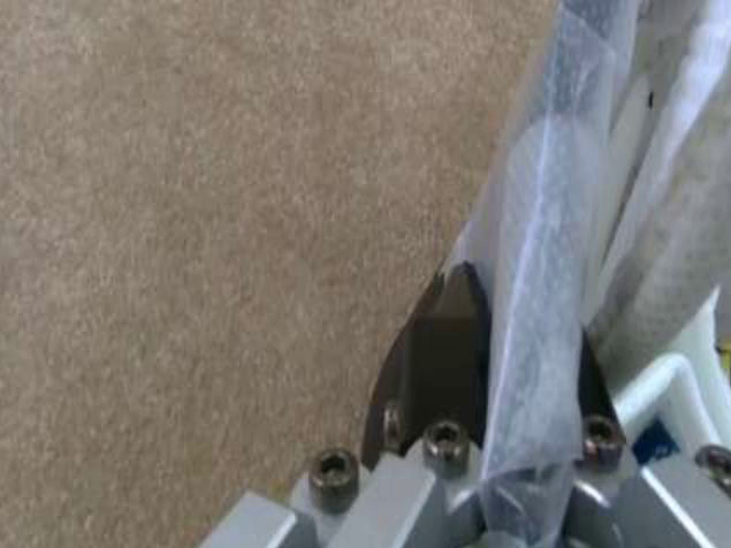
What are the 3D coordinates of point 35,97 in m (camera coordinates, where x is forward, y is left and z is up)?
(0.391, 0.211, 0.085)

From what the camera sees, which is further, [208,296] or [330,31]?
[330,31]

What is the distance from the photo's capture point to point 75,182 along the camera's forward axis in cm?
37.4

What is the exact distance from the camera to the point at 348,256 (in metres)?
0.381

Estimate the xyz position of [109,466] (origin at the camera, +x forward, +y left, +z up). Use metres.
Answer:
(0.321, 0.139, -0.080)

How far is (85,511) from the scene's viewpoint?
312 millimetres

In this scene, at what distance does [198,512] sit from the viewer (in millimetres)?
319

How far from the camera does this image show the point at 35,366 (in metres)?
0.334

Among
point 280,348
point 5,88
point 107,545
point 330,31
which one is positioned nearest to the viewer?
point 107,545

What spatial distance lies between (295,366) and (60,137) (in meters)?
0.187

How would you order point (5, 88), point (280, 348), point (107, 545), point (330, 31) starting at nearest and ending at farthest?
1. point (107, 545)
2. point (280, 348)
3. point (5, 88)
4. point (330, 31)

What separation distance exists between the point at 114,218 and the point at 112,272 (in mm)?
28

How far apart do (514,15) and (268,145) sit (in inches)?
8.96

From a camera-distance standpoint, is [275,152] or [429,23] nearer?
[275,152]

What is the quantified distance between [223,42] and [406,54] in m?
0.135

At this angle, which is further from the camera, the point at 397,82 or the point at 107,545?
the point at 397,82

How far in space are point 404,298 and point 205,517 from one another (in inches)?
6.15

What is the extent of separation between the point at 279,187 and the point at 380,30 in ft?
0.436

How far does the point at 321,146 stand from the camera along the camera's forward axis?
1.333 ft

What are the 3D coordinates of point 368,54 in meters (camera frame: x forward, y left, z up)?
(0.438, -0.004, 0.125)

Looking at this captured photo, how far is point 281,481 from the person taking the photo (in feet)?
1.081

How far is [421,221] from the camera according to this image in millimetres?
398

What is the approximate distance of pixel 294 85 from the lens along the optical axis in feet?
1.377
